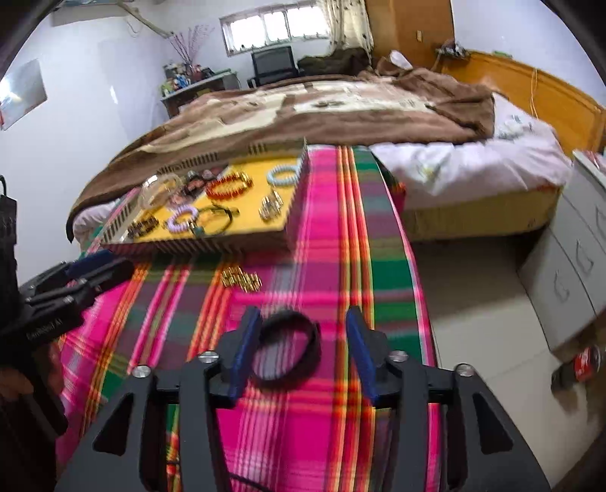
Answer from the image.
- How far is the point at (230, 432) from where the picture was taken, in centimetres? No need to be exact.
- 13 centimetres
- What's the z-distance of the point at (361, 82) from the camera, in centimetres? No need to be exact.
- 126 centimetres
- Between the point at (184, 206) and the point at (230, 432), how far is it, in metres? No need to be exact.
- 0.32 metres
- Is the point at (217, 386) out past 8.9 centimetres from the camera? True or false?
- false
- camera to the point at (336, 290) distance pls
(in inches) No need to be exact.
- 8 inches
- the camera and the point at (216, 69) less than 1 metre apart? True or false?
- false
